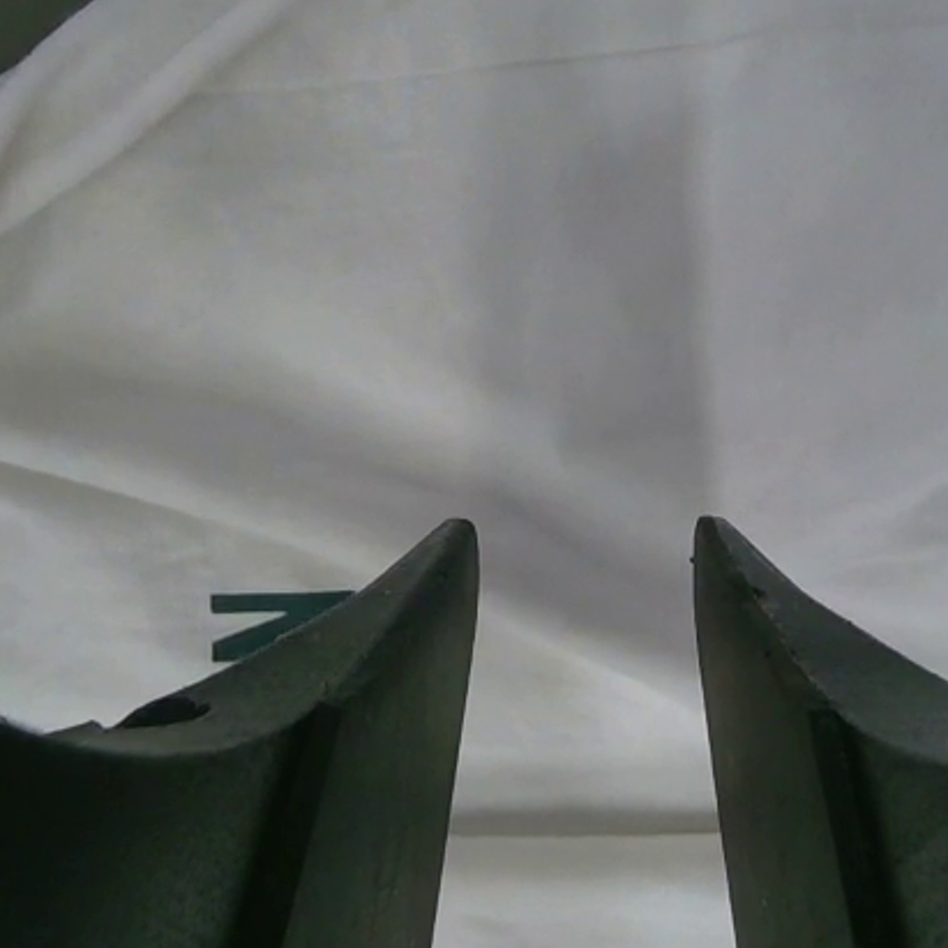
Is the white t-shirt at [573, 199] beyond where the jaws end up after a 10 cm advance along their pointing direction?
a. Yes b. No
b.
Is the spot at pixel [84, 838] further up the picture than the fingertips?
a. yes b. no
b.
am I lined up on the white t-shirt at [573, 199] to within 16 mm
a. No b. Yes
a.
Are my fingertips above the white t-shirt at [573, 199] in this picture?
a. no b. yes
a.
